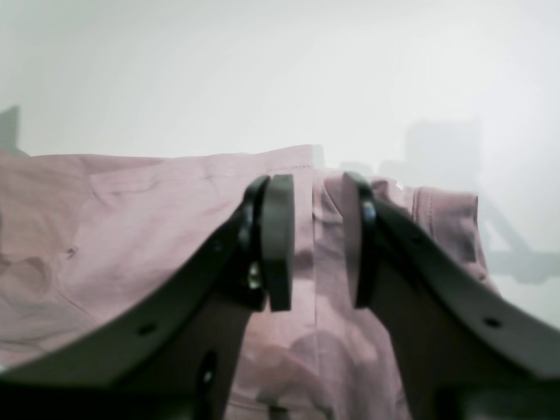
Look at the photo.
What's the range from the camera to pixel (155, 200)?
Roughly 0.213 m.
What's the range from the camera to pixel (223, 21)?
Roughly 0.230 m.
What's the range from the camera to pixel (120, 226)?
Roughly 0.215 m.
